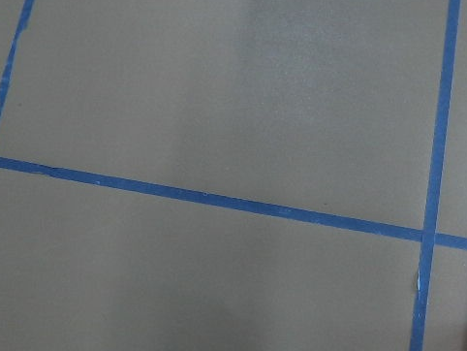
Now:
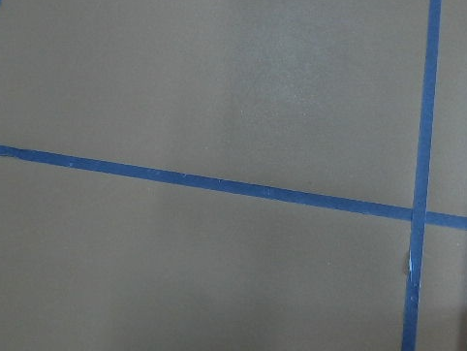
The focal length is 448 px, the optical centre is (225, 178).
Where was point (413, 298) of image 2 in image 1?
[420, 315]
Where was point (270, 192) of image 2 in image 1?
[287, 212]
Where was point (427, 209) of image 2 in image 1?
[437, 231]
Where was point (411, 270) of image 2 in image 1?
[419, 288]
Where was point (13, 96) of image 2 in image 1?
[42, 115]
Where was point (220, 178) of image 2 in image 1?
[240, 198]
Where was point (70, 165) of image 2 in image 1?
[98, 183]
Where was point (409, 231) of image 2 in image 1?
[418, 251]
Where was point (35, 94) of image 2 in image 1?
[63, 113]
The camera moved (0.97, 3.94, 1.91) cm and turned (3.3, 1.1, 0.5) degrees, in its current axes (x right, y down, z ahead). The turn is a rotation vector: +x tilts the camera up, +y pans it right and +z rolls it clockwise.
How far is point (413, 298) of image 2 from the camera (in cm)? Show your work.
Match in image 1: (420, 315)
Lens distortion: small
With the camera's turn undone = (420, 315) rotated by (-3.3, -1.1, -0.5) degrees = (415, 341)
Disparity in y = 341 − 298 = 43 px
Pixels from centre = 341 − 178 = 163 px
Depth = (focal length × move down − pixels from centre × move ahead) ÷ disparity = (448 × 3.94 − 163 × 1.91) ÷ 43 = (1765.12 − 311.33) ÷ 43 = 1453.79 ÷ 43 = 33.8 cm
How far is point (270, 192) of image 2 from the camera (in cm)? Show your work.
Match in image 1: (287, 212)
Lens distortion: small
With the camera's turn undone = (287, 212) rotated by (-3.3, -1.1, -0.5) degrees = (279, 237)
Disparity in y = 237 − 192 = 45 px
Pixels from centre = 237 − 178 = 59 px
Depth = (focal length × move down − pixels from centre × move ahead) ÷ disparity = (448 × 3.94 − 59 × 1.91) ÷ 45 = (1765.12 − 112.69) ÷ 45 = 1652.43 ÷ 45 = 36.7 cm
